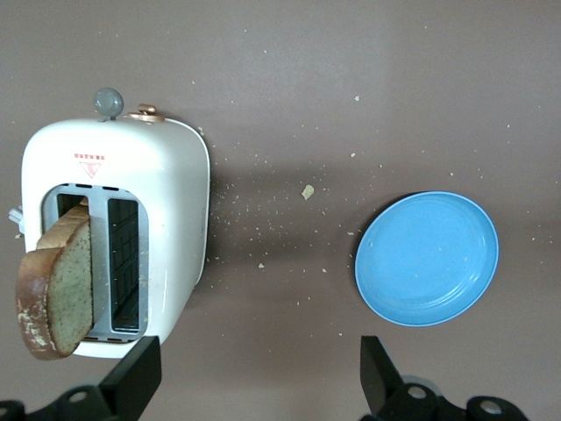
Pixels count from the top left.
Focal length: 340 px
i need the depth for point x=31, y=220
approximately 282mm
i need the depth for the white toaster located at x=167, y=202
approximately 287mm
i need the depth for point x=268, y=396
approximately 538mm
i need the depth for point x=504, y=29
approximately 407mm
